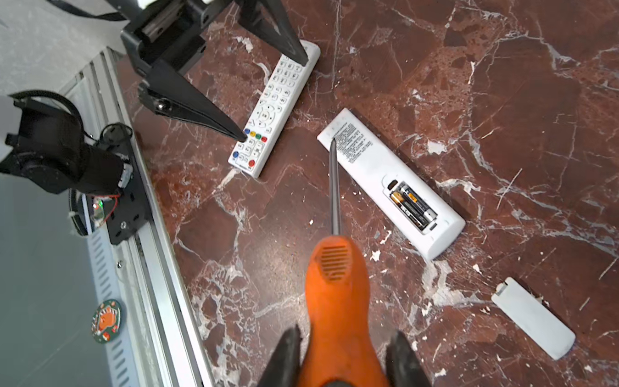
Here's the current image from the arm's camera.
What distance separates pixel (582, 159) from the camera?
Roughly 25.7 centimeters.
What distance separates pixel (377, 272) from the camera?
Roughly 31.7 centimeters.
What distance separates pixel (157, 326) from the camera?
Roughly 42.1 centimeters.
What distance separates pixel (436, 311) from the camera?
Roughly 28.5 centimeters.
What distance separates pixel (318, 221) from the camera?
Roughly 36.0 centimeters.
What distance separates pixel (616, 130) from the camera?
Roughly 24.9 centimeters.
